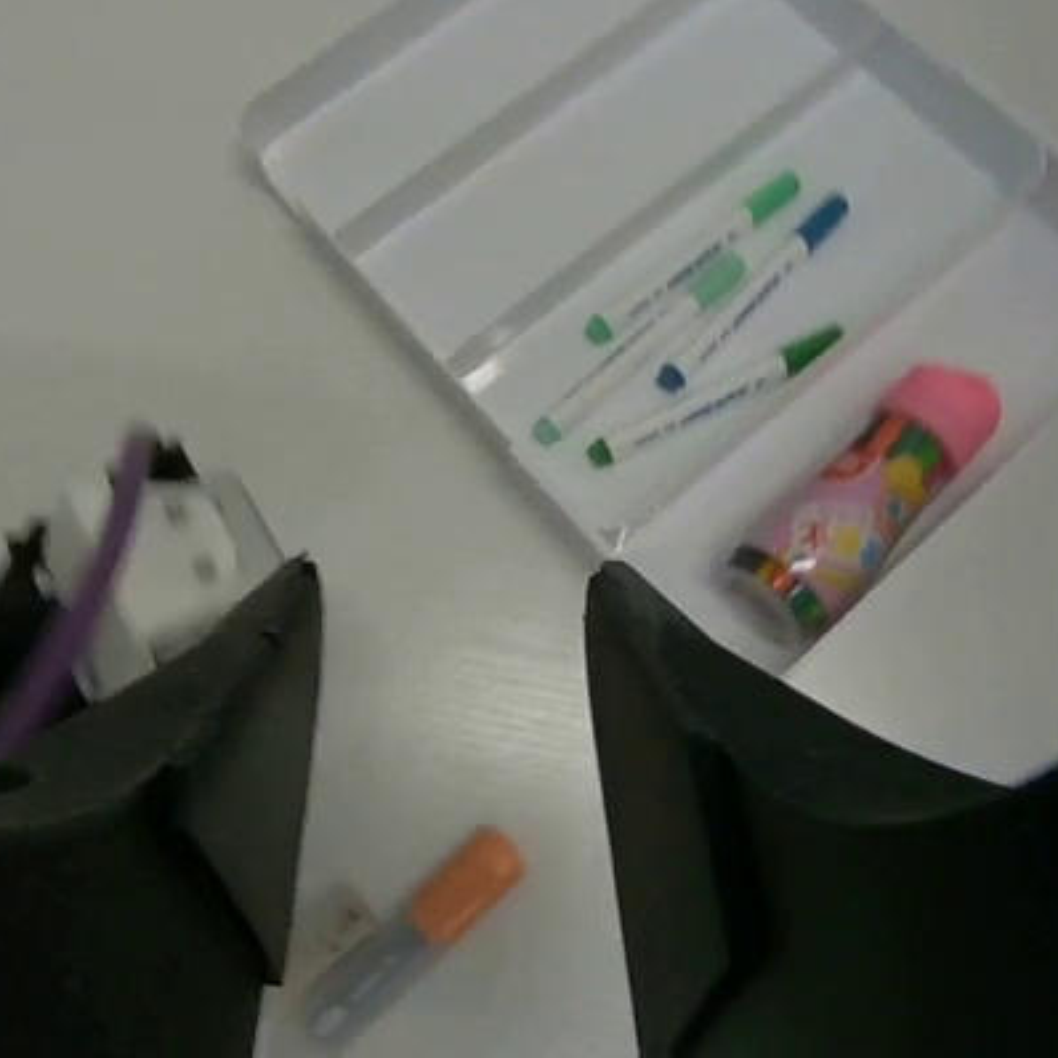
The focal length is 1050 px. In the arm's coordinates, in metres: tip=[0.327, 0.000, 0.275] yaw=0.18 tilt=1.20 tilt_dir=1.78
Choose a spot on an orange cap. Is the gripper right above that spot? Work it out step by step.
Orange cap: at (487, 865)
Spot straight below the gripper: (529, 727)
Offset right in the image ≈ -0.016 m
Offset up in the image ≈ -0.051 m
Image right, in the arm's axes = (cos(yaw), sin(yaw)) = (cos(0.18), sin(0.18)) = (0.984, 0.179)
Image up, in the arm's axes = (-sin(yaw), cos(yaw)) = (-0.179, 0.984)
Move = offset right × image right + offset up × image up = -0.016 × (0.984, 0.179) + (-0.051) × (-0.179, 0.984) = (-0.007, -0.053) m
Target = tip + move = (0.327, 0.000) + (-0.007, -0.053) = (0.320, -0.053) m
Distance to move = √((-0.007)² + (-0.053)²) = 0.053 m
Lined up (within 0.02 m)? 0.053 ≥ 0.02, so no
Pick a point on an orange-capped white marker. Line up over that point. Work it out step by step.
Orange-capped white marker: at (368, 979)
Spot straight below the gripper: (529, 727)
Offset right in the image ≈ -0.062 m
Offset up in the image ≈ -0.090 m
Image right, in the arm's axes = (cos(yaw), sin(yaw)) = (cos(0.18), sin(0.18)) = (0.984, 0.179)
Image up, in the arm's axes = (-sin(yaw), cos(yaw)) = (-0.179, 0.984)
Move = offset right × image right + offset up × image up = -0.062 × (0.984, 0.179) + (-0.090) × (-0.179, 0.984) = (-0.045, -0.100) m
Target = tip + move = (0.327, 0.000) + (-0.045, -0.100) = (0.282, -0.100) m
Distance to move = √((-0.045)² + (-0.100)²) = 0.110 m
Lined up to begin with (within 0.02 m)? 0.110 ≥ 0.02, so no
